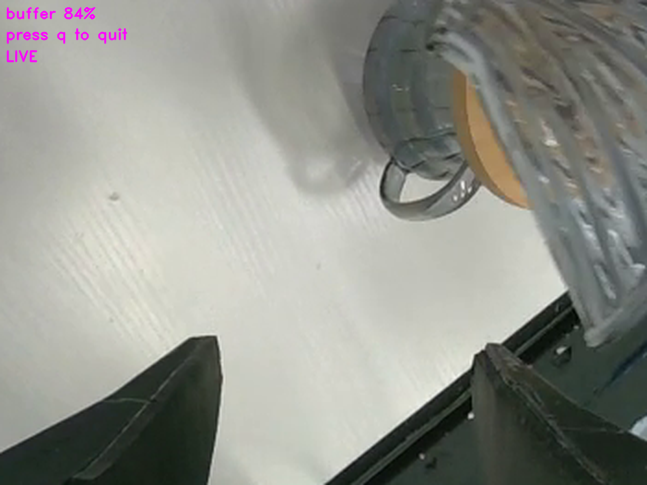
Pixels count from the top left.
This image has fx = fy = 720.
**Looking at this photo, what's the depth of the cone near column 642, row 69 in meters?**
around 0.151 m

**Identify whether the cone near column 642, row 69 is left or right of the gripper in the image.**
right

